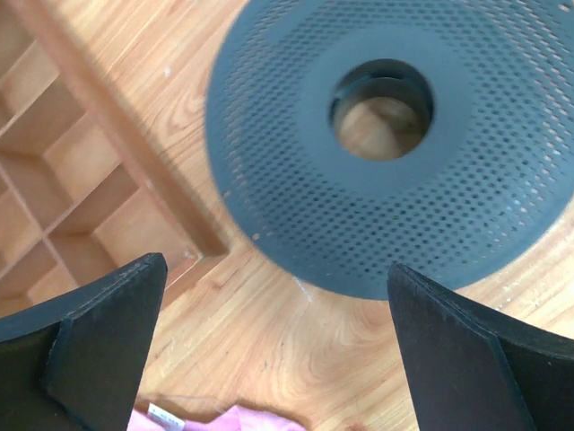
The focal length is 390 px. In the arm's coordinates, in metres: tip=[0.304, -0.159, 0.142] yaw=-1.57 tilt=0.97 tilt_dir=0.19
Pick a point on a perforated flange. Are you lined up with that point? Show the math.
Perforated flange: pixel (442, 210)
Going straight down, the gripper lands at: (305, 262)
Error right in the picture ≈ 0.068 m
Error up in the picture ≈ 0.027 m
Picture right, in the arm's axes = (cos(yaw), sin(yaw)) = (cos(-1.57), sin(-1.57)) = (0.001, -1.000)
Picture up, in the arm's axes = (-sin(yaw), cos(yaw)) = (1.000, 0.001)
Move = error right * picture right + error up * picture up = 0.068 * (0.001, -1.000) + 0.027 * (1.000, 0.001) = (0.027, -0.068) m
Target = tip + move = (0.304, -0.159) + (0.027, -0.068) = (0.331, -0.227) m
Length of the move = sqrt(0.027^2 + (-0.068)^2) = 0.073 m
Lined up (within 0.02 m)? 0.073 >= 0.02, so no
